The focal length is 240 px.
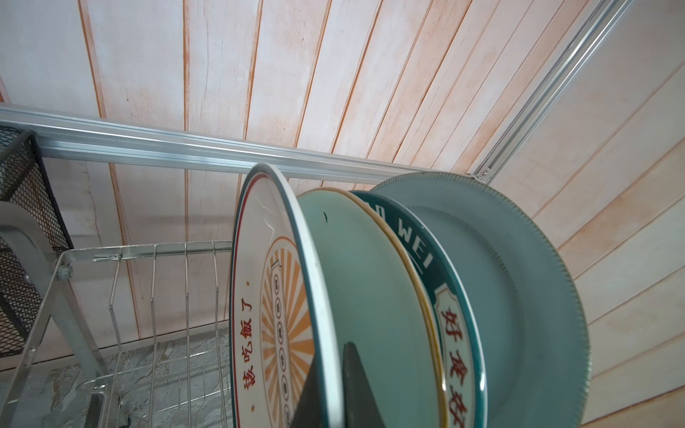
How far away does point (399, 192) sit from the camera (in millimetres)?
225

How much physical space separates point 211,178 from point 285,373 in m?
0.273

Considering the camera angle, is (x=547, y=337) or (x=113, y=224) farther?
(x=113, y=224)

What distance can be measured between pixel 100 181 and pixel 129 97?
0.339 feet

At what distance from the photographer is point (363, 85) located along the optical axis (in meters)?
0.354

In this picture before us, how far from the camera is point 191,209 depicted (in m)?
0.354

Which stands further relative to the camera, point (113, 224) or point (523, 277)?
point (113, 224)

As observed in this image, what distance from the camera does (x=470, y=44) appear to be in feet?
1.264

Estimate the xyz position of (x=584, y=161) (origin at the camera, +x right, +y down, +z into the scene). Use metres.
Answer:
(0.489, -0.108, 0.470)

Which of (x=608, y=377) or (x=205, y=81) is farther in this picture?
(x=608, y=377)

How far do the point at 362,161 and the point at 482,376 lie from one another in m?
0.354

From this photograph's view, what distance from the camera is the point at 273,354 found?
0.576 feet

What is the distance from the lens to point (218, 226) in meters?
0.391

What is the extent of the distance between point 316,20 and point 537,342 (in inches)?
13.68

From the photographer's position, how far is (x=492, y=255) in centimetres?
16.6

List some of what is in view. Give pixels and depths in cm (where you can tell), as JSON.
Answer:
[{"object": "smooth mint plate", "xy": [356, 289]}, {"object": "orange-sunburst plate", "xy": [259, 296], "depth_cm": 19.4}, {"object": "teal lettered band", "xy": [426, 255]}, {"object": "grey-teal plate", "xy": [511, 266], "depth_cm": 15.5}]

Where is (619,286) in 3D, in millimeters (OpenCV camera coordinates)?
(521, 112, 438)

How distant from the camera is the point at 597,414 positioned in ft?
1.522
